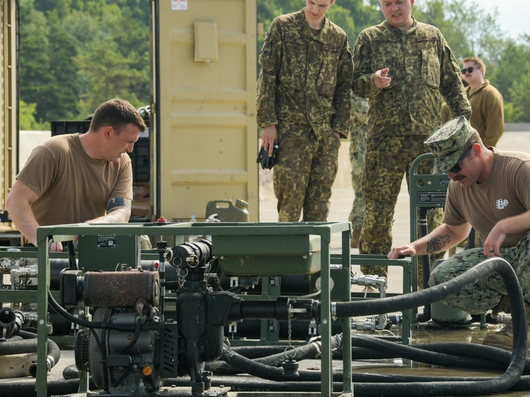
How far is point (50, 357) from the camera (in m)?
7.849
